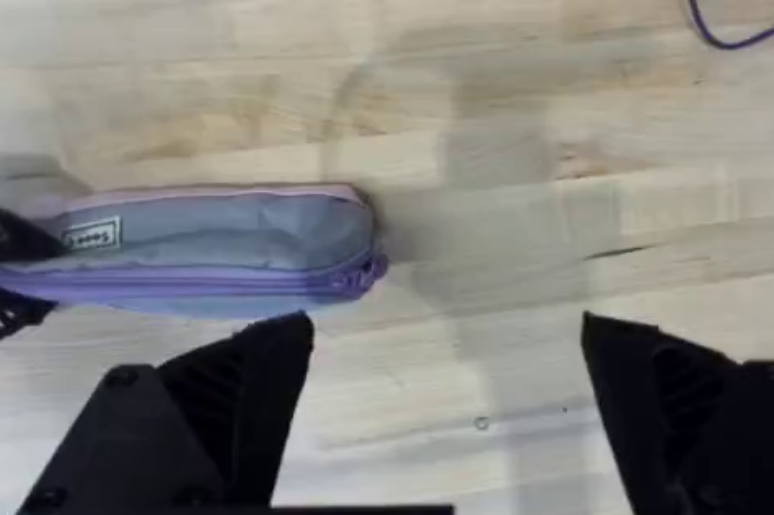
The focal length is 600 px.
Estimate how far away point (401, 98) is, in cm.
40.1
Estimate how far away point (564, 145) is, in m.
0.420
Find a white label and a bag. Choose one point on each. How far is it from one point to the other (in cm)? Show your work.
White label: at (98, 235), depth ≈ 34.2 cm
Bag: at (232, 251), depth ≈ 32.3 cm
Difference in the image plane ≈ 8.4 cm
Depth difference = 34.2 − 32.3 = 1.9 cm
Total distance = √(difference in the image plane² + depth difference²) = √(8.4² + 1.9²) = 8.6 cm
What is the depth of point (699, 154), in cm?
43.2
